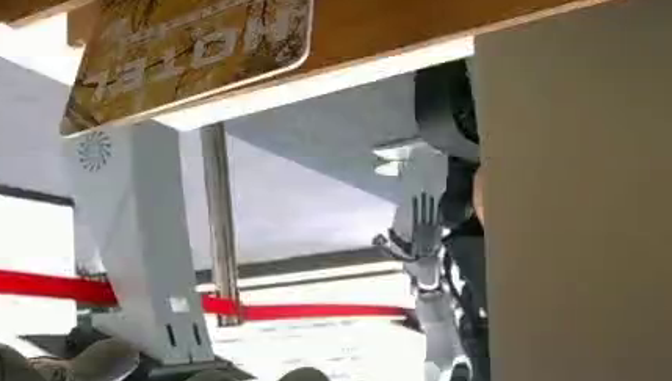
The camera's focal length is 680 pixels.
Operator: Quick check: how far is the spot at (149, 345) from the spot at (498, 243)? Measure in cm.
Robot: Roughly 116 cm.
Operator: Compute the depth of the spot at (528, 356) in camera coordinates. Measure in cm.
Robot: Roughly 26 cm.
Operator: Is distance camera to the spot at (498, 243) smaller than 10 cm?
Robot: Nope.
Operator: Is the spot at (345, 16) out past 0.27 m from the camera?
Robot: Nope.
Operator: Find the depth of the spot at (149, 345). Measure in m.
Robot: Roughly 1.31 m.
